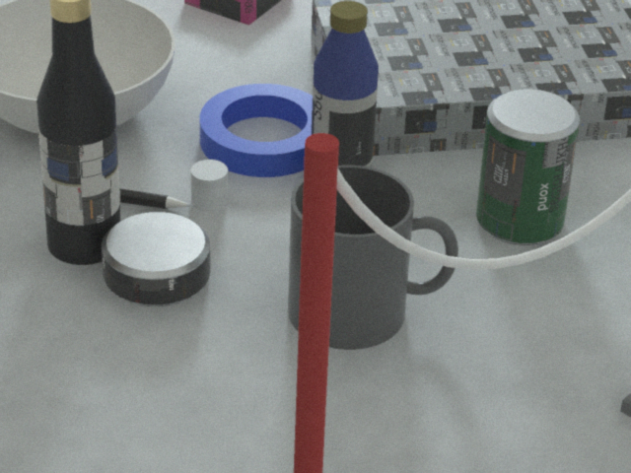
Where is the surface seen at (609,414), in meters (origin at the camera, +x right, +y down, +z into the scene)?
(0.215, 0.130, 1.268)

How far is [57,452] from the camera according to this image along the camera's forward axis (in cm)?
121.8

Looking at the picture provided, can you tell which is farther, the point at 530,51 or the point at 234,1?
the point at 234,1

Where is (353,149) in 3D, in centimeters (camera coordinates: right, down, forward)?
(3.1, -7.2, 143.9)

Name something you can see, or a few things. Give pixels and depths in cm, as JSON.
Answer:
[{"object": "bottle", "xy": [346, 85], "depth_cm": 140.0}, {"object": "mug", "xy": [368, 259], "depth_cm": 126.7}]

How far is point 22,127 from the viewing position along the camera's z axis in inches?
59.13

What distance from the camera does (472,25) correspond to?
1.616 m

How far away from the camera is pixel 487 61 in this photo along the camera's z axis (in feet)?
5.132

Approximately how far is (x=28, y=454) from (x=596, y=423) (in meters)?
0.409

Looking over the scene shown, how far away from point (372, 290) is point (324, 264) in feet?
1.704

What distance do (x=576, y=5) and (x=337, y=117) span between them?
350mm

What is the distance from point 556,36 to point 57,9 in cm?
53.1

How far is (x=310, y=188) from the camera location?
744 millimetres

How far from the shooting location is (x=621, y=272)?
140.5cm

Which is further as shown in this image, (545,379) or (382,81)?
(382,81)

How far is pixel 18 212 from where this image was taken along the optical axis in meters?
1.443

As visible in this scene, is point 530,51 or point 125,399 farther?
point 530,51

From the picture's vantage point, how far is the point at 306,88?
1613 mm
